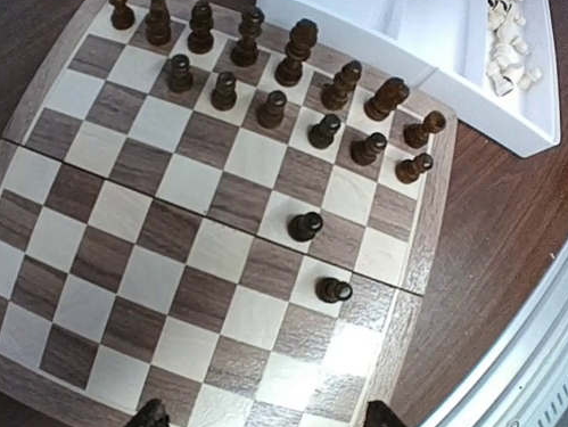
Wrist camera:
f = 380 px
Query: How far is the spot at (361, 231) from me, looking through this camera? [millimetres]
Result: Looks like 230 mm.
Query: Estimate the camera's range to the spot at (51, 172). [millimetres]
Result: 196 mm or so.
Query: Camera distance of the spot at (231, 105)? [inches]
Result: It's 8.8 in away.
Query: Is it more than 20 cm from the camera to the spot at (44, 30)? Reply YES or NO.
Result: YES.
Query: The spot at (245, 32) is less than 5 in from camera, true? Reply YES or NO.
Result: NO.
